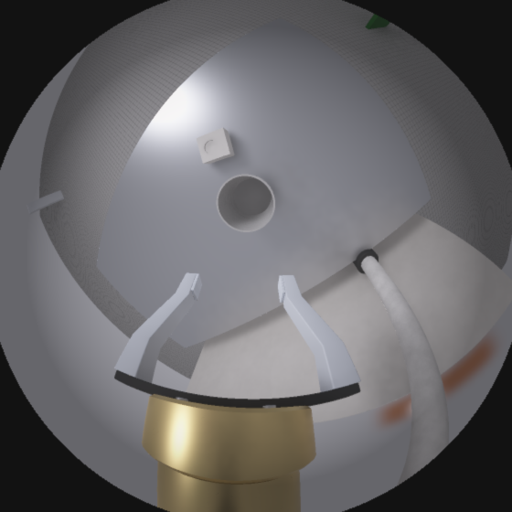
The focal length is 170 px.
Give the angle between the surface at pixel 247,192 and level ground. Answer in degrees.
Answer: 0
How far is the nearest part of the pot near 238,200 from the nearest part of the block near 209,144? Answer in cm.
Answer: 7.0
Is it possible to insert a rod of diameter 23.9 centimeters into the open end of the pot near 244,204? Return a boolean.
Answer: False
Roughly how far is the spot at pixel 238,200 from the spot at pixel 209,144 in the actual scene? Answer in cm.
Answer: 18.6
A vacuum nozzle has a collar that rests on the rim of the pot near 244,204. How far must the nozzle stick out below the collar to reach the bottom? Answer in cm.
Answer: 11.0
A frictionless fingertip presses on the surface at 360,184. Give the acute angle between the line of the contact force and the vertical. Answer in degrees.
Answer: 0
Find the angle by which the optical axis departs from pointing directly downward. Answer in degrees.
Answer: 29
